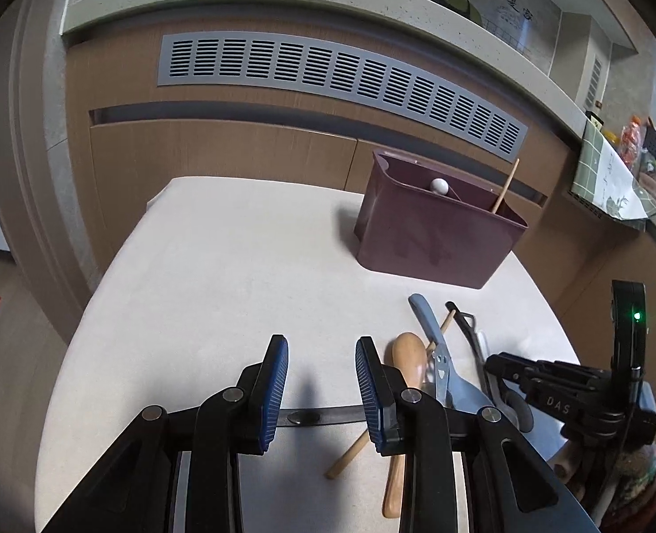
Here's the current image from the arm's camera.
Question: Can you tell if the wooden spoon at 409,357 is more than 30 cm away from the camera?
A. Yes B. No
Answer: B

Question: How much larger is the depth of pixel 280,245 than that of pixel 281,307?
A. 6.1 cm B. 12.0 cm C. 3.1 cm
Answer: A

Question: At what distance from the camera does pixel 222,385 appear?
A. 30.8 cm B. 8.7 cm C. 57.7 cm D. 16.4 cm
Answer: D

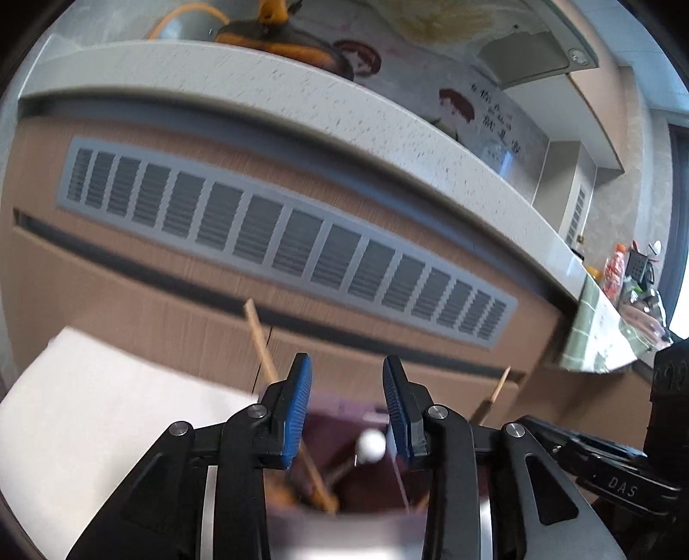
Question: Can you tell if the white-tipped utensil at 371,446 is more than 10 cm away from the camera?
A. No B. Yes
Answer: B

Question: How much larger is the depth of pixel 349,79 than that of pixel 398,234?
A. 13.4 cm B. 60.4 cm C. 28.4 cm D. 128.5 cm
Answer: A

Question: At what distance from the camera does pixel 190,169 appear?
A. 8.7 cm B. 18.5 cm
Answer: B

